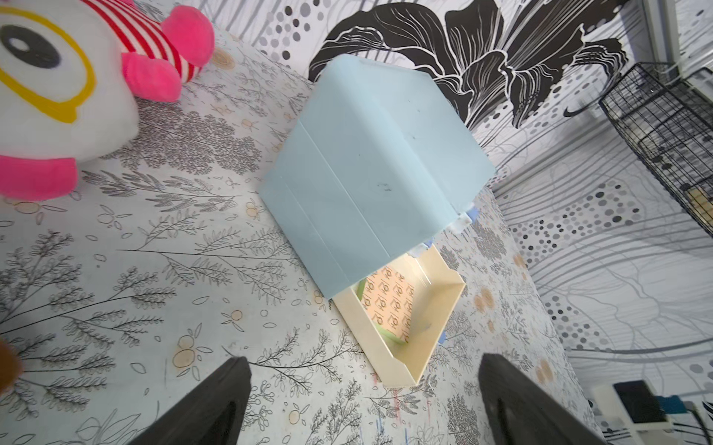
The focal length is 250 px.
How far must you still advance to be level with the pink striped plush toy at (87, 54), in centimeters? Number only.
12.8

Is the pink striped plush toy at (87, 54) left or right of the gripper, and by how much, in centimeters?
17.6 left

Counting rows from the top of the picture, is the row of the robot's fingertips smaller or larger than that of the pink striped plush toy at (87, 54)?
larger

